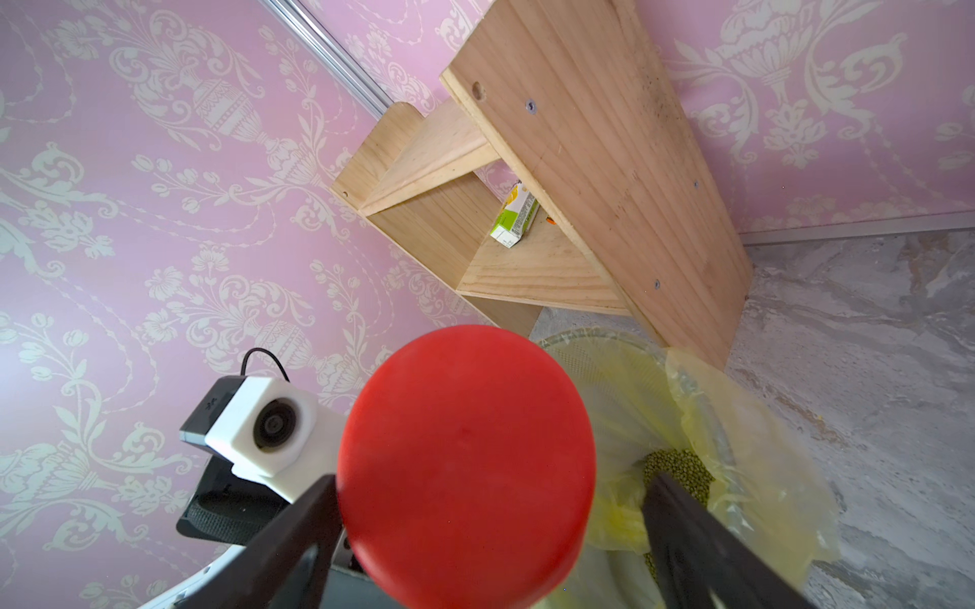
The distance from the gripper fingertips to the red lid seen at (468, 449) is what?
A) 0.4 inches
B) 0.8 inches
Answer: B
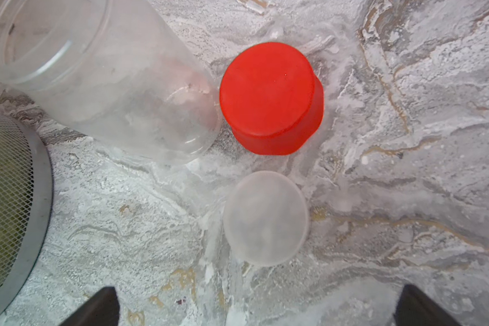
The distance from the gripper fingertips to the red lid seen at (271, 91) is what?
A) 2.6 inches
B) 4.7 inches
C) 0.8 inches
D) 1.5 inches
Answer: B
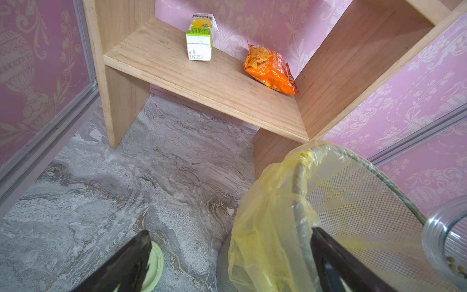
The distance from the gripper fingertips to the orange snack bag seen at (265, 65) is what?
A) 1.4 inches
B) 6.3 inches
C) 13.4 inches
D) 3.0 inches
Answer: C
